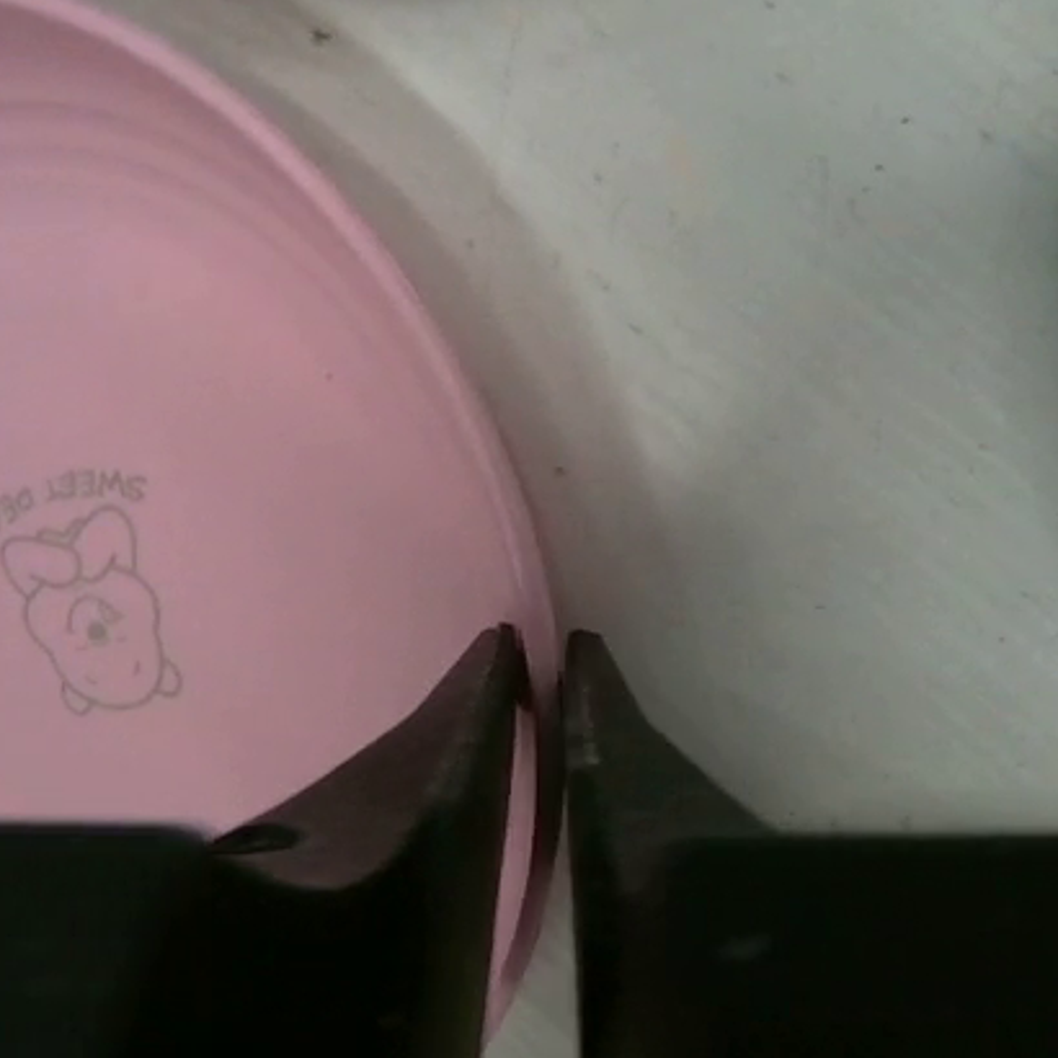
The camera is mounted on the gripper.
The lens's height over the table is 13.3 centimetres.
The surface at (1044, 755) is 0.0 centimetres above the table.
